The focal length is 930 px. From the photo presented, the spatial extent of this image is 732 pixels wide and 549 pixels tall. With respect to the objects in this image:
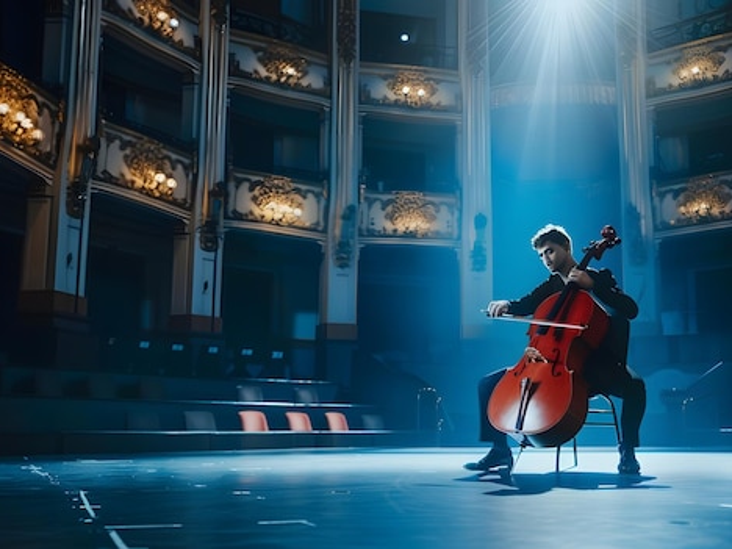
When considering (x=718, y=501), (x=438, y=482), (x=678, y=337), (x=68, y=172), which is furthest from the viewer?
(x=678, y=337)

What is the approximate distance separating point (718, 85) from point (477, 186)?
5071mm

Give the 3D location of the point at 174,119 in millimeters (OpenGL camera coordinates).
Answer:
(-3711, 3006, -18227)

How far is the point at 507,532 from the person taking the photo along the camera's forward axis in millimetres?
2323

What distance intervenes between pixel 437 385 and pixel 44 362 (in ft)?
22.0

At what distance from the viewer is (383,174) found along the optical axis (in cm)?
2037

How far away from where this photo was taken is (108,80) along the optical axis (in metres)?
17.2

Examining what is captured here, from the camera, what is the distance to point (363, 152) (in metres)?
20.5

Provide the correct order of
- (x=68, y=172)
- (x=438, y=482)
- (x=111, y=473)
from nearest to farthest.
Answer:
(x=438, y=482)
(x=111, y=473)
(x=68, y=172)

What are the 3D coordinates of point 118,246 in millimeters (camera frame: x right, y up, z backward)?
(-4528, 515, -17236)

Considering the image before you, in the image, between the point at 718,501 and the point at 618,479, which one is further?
the point at 618,479

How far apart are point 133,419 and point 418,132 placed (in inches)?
451

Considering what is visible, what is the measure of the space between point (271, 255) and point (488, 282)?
15.0 ft

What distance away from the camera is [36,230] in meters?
13.6

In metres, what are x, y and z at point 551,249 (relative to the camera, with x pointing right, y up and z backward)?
(1.01, 0.14, -5.02)

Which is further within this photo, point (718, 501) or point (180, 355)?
point (180, 355)

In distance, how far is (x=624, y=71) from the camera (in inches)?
740

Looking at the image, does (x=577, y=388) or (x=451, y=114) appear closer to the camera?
(x=577, y=388)

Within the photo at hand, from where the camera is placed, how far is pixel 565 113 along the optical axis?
19.5m

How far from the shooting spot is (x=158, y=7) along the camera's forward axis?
16281 mm

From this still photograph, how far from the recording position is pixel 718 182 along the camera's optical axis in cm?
1757

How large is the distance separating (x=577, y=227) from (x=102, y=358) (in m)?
9.85

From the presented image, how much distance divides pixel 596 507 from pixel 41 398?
782 cm
